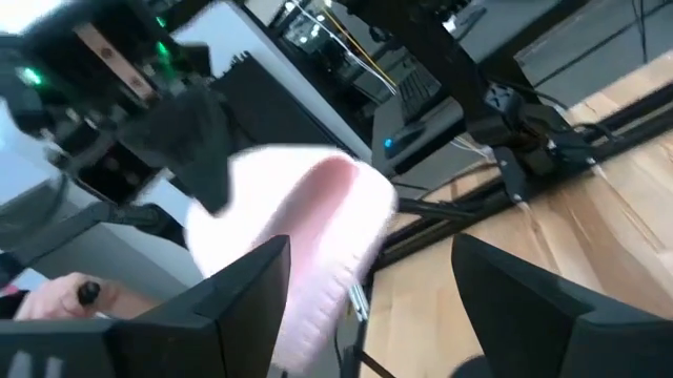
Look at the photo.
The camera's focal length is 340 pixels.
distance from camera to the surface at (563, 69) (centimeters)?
The depth is 247.6 centimeters.
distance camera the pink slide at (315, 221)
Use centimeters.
Estimated at 15.8 centimeters.
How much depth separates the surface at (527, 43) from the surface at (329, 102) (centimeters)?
283.4 centimeters, approximately.
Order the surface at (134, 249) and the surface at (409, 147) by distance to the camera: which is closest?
The surface at (409, 147) is nearer the lens.
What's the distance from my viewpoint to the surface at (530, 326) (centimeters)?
I'd say 6.9 centimeters.
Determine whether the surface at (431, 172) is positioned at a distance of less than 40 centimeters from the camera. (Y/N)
N
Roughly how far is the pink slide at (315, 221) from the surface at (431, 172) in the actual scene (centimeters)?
70.4 centimeters or so.
